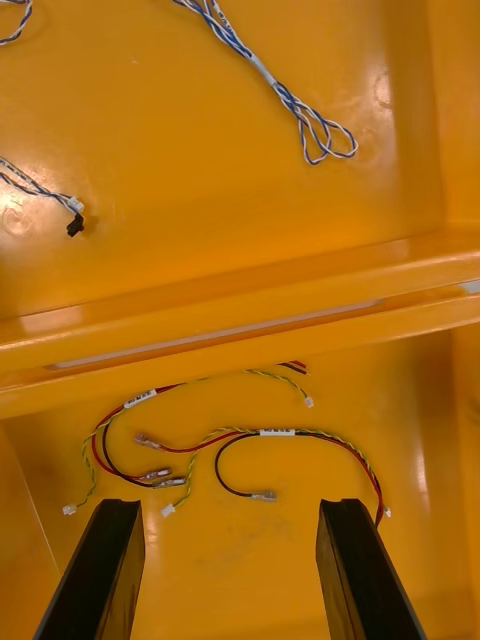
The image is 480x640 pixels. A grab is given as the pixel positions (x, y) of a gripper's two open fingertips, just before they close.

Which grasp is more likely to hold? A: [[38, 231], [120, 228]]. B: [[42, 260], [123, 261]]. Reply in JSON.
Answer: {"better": "A", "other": "misses"}

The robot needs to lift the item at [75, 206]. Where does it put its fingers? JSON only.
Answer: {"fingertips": [[40, 229], [118, 218]]}

